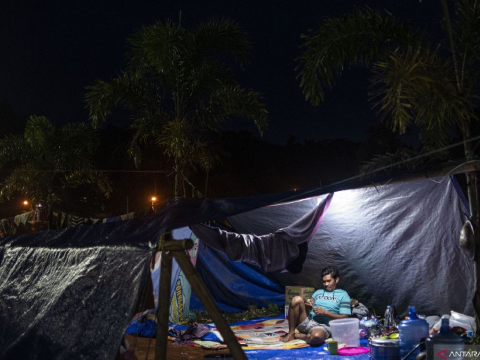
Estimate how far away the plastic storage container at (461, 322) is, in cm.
669.5
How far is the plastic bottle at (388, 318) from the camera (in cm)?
746.9
